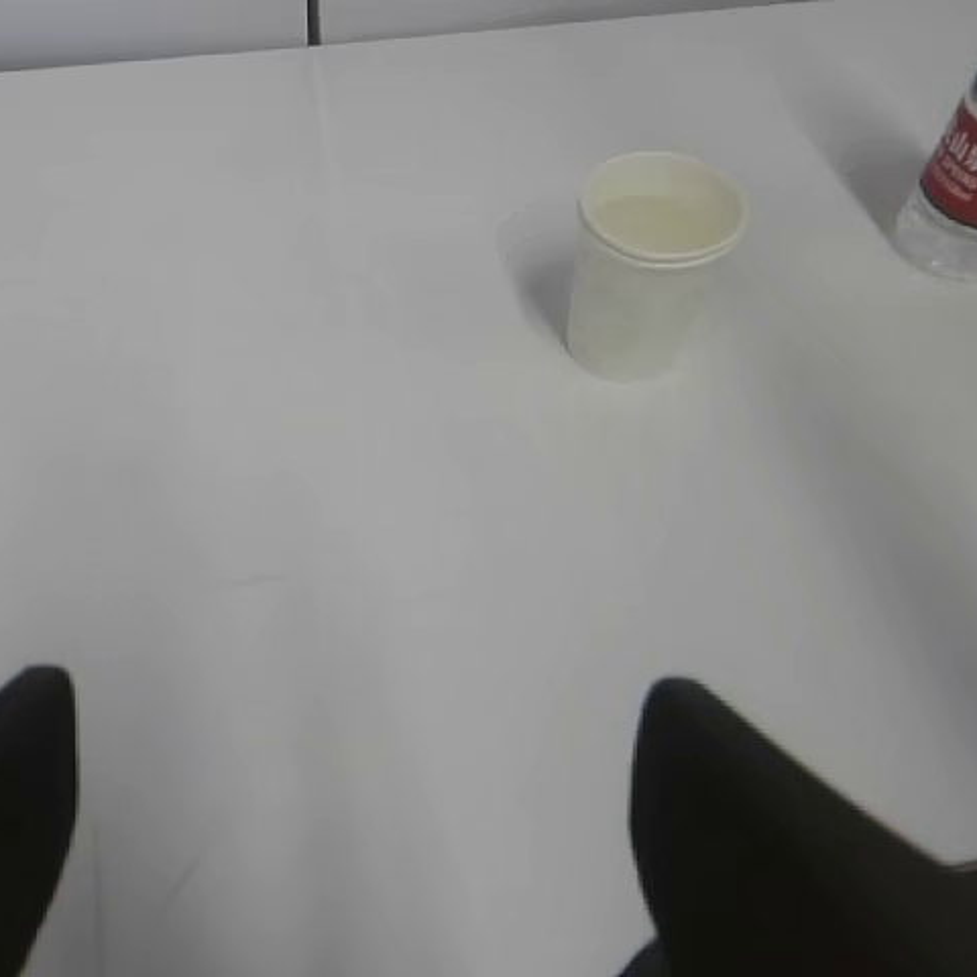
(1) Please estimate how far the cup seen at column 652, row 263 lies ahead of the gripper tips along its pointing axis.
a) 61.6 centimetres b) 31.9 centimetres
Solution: b
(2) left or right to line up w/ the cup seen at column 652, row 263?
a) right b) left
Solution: a
